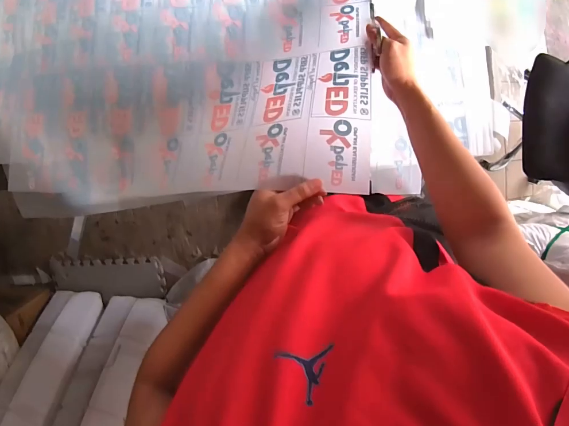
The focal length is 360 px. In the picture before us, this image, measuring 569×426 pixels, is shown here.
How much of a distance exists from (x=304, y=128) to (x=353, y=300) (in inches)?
10.48

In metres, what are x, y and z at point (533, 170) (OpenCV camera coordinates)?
(0.981, -0.149, 1.144)

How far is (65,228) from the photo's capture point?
4.540 feet

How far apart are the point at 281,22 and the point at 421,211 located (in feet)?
1.310

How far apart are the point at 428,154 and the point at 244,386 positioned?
0.354 meters

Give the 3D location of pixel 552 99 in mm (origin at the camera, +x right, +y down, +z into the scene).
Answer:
(1019, -408, 1010)

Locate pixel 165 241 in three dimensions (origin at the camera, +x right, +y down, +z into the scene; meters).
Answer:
(-0.500, 0.127, 1.442)

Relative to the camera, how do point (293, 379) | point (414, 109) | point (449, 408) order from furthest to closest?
point (414, 109), point (293, 379), point (449, 408)

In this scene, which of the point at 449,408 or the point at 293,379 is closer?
the point at 449,408

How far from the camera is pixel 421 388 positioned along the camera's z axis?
0.182m

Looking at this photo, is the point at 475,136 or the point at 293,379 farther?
the point at 475,136

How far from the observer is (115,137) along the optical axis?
1.917 feet

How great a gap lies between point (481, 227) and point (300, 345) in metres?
0.238

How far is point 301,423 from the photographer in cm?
19.7

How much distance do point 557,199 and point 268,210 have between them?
5.270ft

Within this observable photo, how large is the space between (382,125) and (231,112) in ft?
0.911

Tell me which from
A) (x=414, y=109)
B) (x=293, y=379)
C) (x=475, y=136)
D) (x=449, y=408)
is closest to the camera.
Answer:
(x=449, y=408)

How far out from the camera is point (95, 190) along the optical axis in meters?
0.588

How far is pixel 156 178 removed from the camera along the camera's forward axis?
1.901 feet

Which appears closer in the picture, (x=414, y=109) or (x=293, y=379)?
(x=293, y=379)

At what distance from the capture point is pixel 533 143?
1.088 meters

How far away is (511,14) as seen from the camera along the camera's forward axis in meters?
1.134

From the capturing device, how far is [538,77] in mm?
1010
